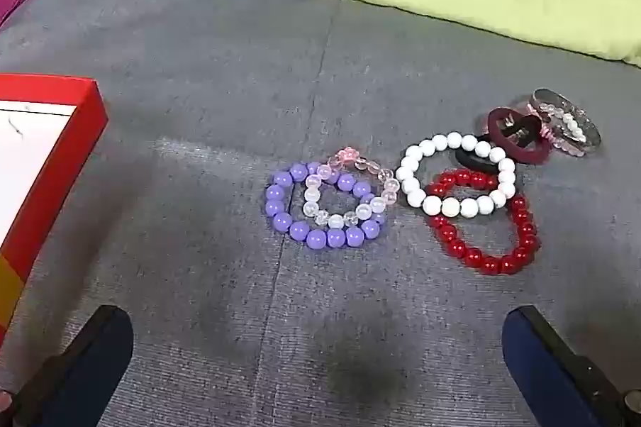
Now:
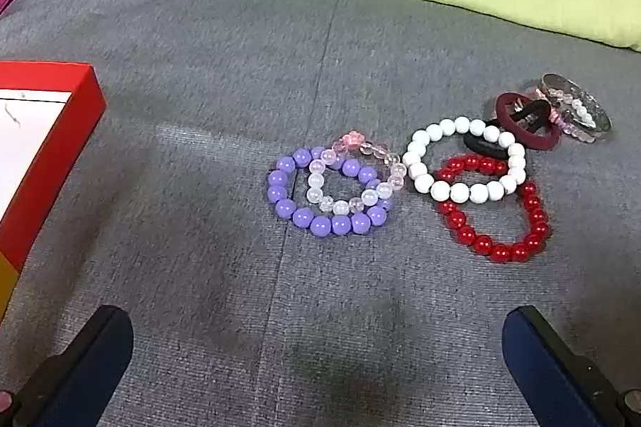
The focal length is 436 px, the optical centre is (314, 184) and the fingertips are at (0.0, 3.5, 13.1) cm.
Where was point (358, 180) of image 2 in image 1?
[353, 195]
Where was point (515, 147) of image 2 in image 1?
[506, 162]
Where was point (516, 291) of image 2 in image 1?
[504, 302]
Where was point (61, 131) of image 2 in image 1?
[65, 145]
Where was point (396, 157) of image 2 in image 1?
[389, 172]
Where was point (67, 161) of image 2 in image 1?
[71, 174]
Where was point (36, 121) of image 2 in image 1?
[40, 134]
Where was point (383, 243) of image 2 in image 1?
[376, 256]
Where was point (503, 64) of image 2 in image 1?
[495, 80]
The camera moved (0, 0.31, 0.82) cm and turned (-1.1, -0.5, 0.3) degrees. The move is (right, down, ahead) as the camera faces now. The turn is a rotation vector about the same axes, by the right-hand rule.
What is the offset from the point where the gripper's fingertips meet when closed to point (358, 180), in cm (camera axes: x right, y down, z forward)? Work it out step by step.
Same point in image 1: (353, 195)
Lens distortion: small
Corrected for the turn = (353, 195) rotated by (1.1, 0.5, -0.3) degrees = (357, 186)
Shift in y = 186 - 180 = 6 px, too small to triangulate
Estimated depth ≈ 22.1 cm
Right of the camera = (x - centre x) * depth / focal length = (358 - 314) * 22.1 / 436 = 2.2 cm
Down from the camera = (y - centre y) * depth / focal length = (180 - 184) * 22.1 / 436 = -0.2 cm
From the fingertips = (right, down, depth) - fingertips = (2.2, -0.2, 22.1) - (0.0, 3.5, 13.1) = (2.2, -3.7, 9.0) cm
Between the fingers? no
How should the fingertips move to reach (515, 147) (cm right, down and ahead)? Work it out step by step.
Same point in image 1: (506, 162)
Lens distortion: too large to triangulate
Estimated depth ≈ 21.7 cm
Right of the camera ≈ 10.9 cm
Down from the camera ≈ -2.0 cm
From the fingertips = (right, down, depth) - fingertips = (10.9, -2.0, 21.7) - (0.0, 3.5, 13.1) = (10.9, -5.5, 8.6) cm
Between the fingers? no
